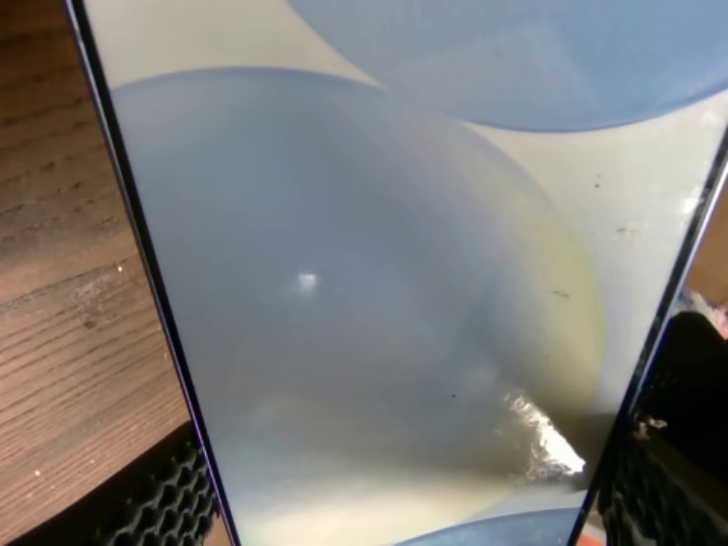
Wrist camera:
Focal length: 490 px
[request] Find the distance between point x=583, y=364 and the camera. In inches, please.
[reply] Around 3.0 in.
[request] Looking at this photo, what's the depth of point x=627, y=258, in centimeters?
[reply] Around 6.7 cm.
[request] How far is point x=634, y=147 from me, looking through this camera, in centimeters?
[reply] Around 5.8 cm.
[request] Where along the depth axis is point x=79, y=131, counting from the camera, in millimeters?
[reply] Around 120 mm.
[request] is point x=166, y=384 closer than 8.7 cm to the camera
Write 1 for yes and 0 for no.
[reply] 0
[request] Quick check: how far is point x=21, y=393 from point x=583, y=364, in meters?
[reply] Around 0.153 m.
